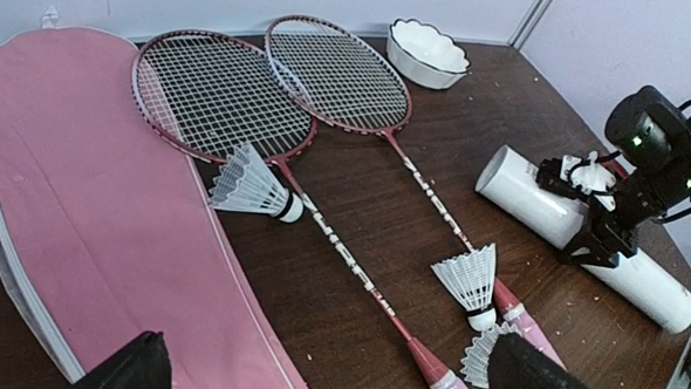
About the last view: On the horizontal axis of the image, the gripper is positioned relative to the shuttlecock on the left.
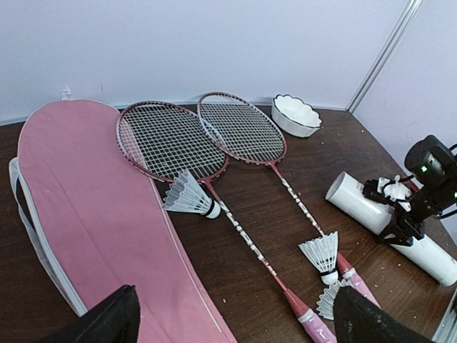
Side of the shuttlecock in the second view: right.
